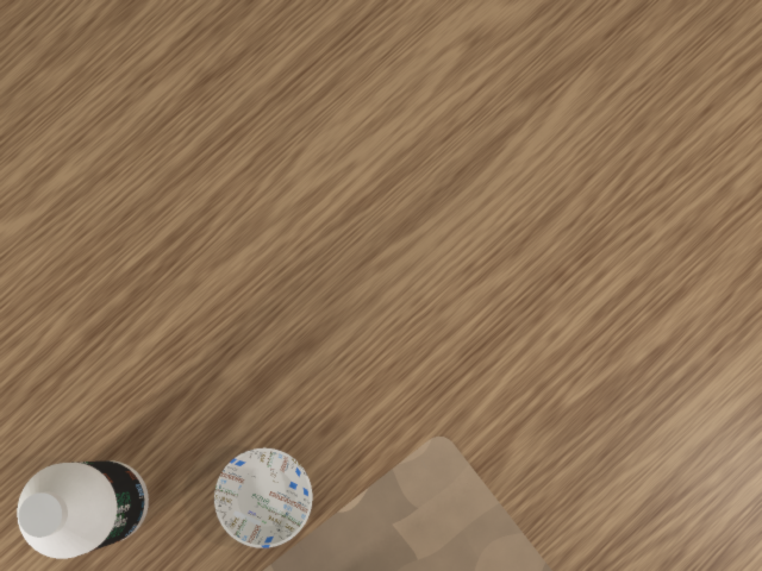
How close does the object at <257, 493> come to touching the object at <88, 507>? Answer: 6.0 cm.
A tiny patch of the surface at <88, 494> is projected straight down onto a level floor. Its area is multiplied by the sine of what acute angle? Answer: 32 degrees.
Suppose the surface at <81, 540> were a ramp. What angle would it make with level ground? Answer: 59 degrees.
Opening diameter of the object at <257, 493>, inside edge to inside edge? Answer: 7.6 cm.
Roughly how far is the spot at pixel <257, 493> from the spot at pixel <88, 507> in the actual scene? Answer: 17.1 cm.
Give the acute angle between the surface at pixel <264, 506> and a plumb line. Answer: 90 degrees.
